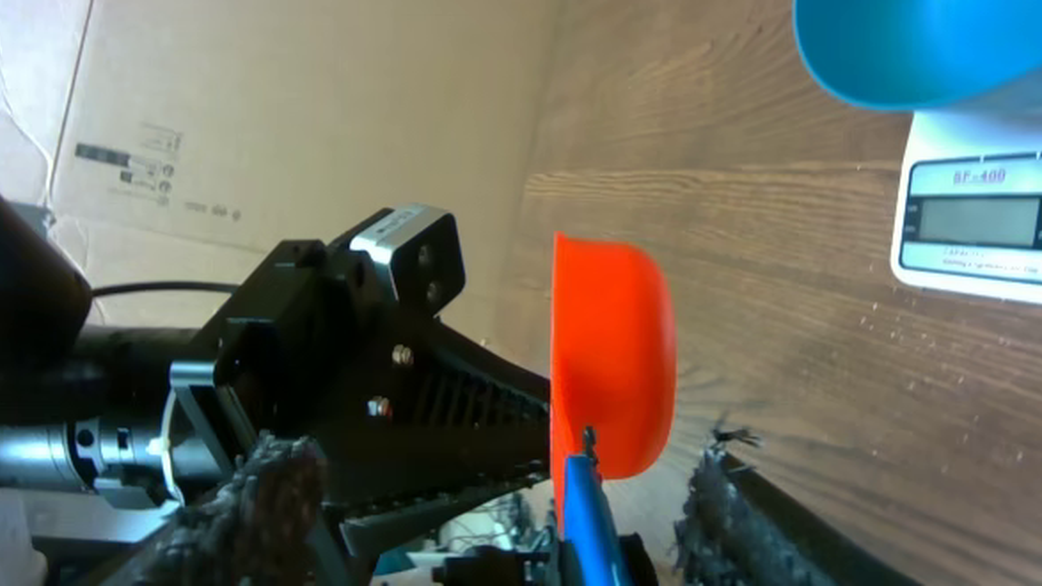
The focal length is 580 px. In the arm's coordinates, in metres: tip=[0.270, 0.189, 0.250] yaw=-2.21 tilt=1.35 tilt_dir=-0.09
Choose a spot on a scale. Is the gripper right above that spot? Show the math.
Scale: at (989, 194)
Spot straight below the gripper: right of the picture
Offset right in the picture ≈ -0.011 m
Offset up in the picture ≈ 0.146 m
Picture right, in the arm's axes = (cos(yaw), sin(yaw)) = (cos(-2.21), sin(-2.21)) = (-0.597, -0.803)
Picture up, in the arm's axes = (-sin(yaw), cos(yaw)) = (0.803, -0.597)
Move = offset right × picture right + offset up × picture up = -0.011 × (-0.597, -0.803) + 0.146 × (0.803, -0.597) = (0.124, -0.078) m
Target = tip + move = (0.270, 0.189) + (0.124, -0.078) = (0.394, 0.111) m
Distance to move = √(0.124² + (-0.078)²) = 0.146 m
Lined up (within 0.02 m)? 0.146 ≥ 0.02, so no
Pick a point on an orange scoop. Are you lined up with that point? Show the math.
Orange scoop: at (611, 313)
Spot straight below the gripper: right of the picture
Offset right in the picture ≈ -0.006 m
Offset up in the picture ≈ 0.039 m
Picture right, in the arm's axes = (cos(yaw), sin(yaw)) = (cos(-2.21), sin(-2.21)) = (-0.597, -0.803)
Picture up, in the arm's axes = (-sin(yaw), cos(yaw)) = (0.803, -0.597)
Move = offset right × picture right + offset up × picture up = -0.006 × (-0.597, -0.803) + 0.039 × (0.803, -0.597) = (0.035, -0.018) m
Target = tip + move = (0.270, 0.189) + (0.035, -0.018) = (0.305, 0.171) m
Distance to move = √(0.035² + (-0.018)²) = 0.039 m
Lined up (within 0.02 m)? 0.039 ≥ 0.02, so no
